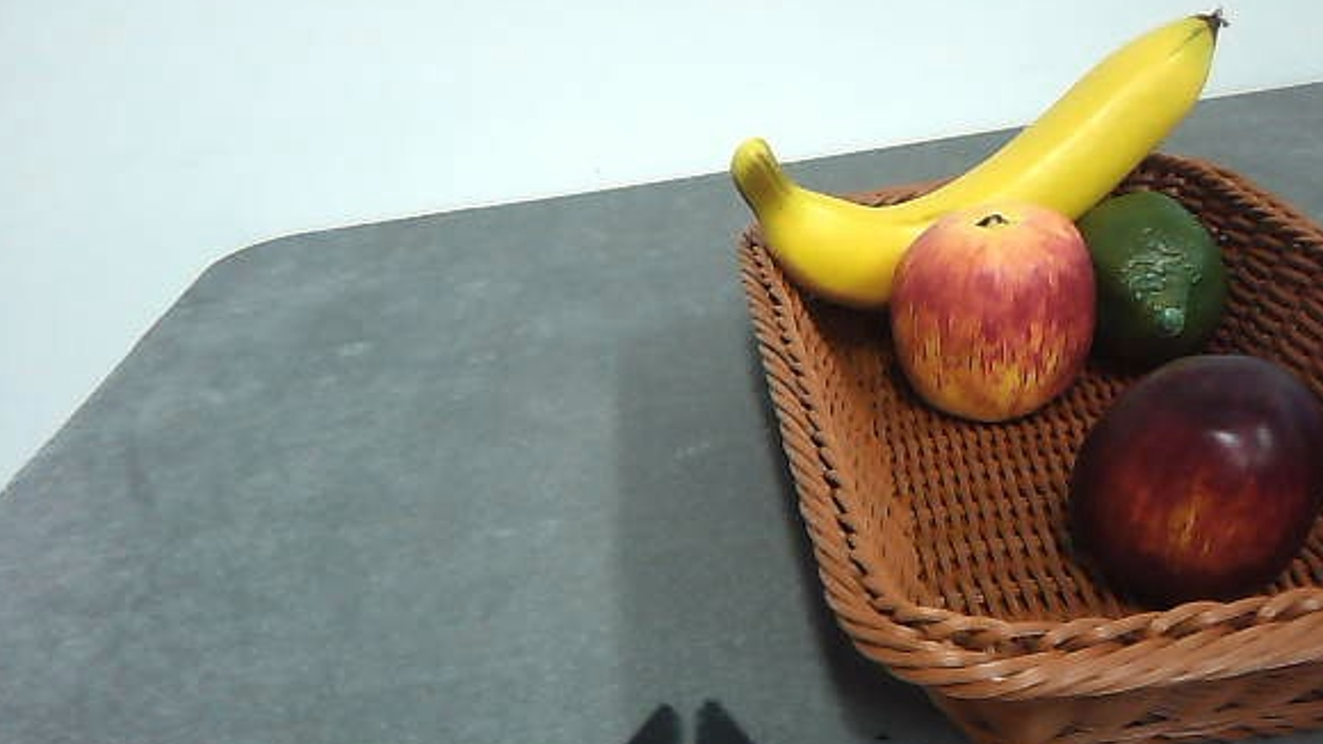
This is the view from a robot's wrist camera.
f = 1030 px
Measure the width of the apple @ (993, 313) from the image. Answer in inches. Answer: 2.7 in
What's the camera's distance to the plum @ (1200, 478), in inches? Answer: 10.1 in
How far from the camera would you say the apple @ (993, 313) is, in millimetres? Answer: 342 mm
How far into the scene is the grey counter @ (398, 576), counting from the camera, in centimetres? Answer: 36.2 cm
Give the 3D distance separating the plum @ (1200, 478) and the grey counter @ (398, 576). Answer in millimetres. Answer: 253 mm
